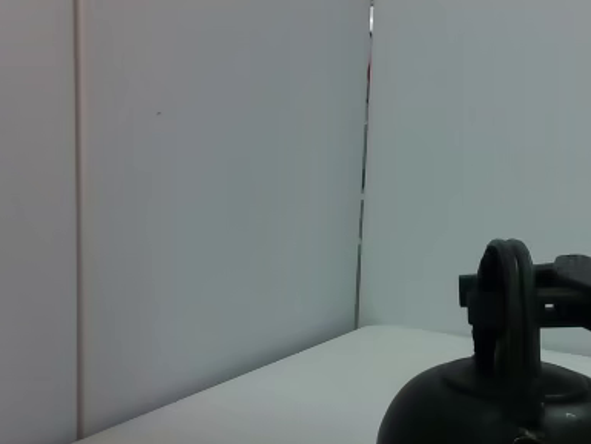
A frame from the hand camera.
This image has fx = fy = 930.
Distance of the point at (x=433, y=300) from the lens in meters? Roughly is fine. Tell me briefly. Looks like 0.92 m.
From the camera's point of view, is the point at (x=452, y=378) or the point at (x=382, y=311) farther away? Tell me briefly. That's the point at (x=382, y=311).
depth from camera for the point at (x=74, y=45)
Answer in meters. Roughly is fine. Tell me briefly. I'd estimate 0.58 m.
